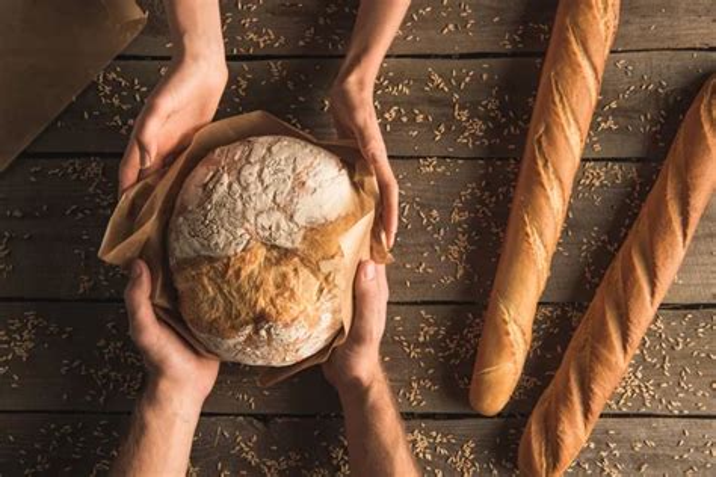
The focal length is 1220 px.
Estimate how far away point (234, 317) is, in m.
1.217
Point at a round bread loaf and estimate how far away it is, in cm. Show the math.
Location: (262, 248)
Opposite edges: (246, 363), (277, 136)
Size in pixels = √((277 - 246)² + (363 - 136)²) = 229 px
Physical size ≈ 23.0 cm
Depth = focal length × physical size / size in pixels = 1220 × 23.0 / 229 = 122.5 cm
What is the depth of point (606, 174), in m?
1.414
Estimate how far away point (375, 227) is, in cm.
128.6
